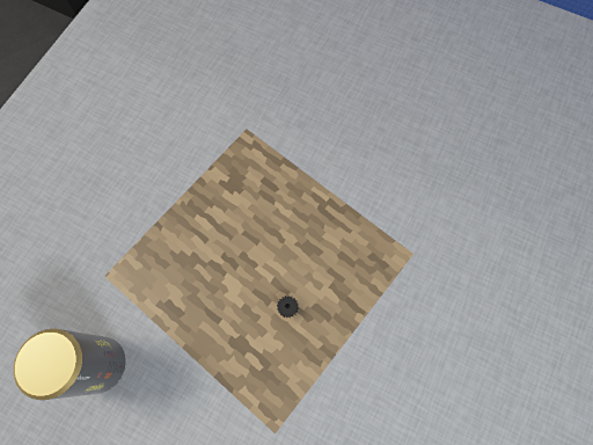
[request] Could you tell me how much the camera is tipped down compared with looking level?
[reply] 72 deg
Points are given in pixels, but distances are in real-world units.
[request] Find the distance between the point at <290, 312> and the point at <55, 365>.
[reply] 25.4 centimeters
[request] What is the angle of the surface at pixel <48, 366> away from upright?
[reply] 90 deg
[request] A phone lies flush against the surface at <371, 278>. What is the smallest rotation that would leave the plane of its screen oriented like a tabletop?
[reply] 0 deg
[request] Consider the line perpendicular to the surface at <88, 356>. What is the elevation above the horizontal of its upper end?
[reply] 0 deg
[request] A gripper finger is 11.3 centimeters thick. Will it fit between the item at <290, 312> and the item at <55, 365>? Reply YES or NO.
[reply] YES
